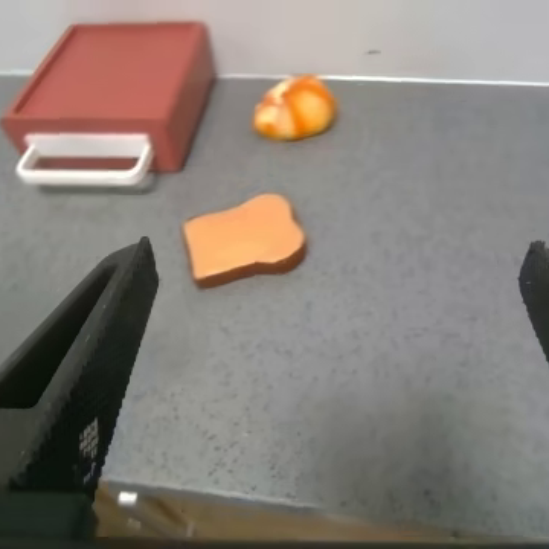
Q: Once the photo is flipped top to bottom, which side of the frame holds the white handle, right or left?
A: left
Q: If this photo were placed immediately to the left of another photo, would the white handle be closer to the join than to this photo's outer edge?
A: no
